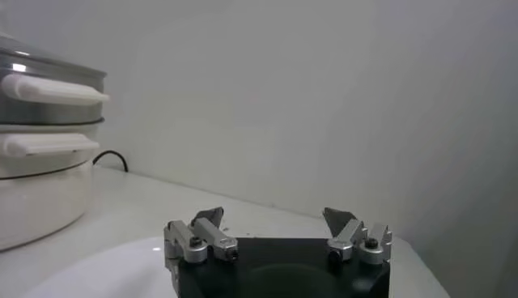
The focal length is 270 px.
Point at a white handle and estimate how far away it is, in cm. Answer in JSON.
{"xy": [26, 88], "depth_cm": 25.3}
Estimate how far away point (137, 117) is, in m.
0.628
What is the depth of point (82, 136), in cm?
33.8
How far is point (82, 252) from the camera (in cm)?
31.7
